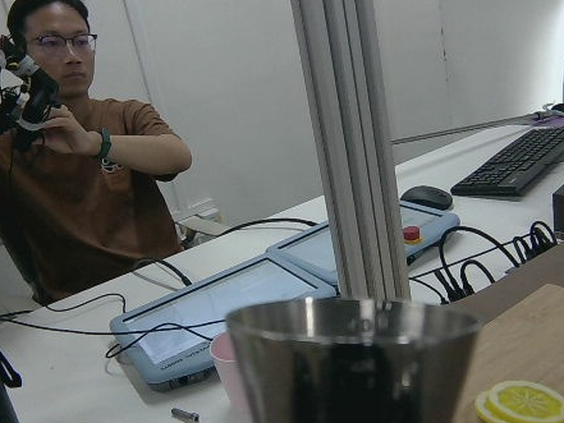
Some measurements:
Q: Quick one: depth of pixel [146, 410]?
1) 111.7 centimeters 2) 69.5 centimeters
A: 2)
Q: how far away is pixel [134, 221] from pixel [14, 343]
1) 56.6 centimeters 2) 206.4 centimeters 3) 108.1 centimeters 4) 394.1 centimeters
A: 1)
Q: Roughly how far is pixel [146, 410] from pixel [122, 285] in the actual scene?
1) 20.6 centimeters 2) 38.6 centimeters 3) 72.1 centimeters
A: 2)
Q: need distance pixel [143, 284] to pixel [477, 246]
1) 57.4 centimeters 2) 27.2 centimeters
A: 1)
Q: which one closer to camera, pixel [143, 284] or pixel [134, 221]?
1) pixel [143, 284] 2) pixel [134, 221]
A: 1)
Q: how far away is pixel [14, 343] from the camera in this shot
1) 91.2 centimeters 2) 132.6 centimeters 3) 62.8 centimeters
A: 1)
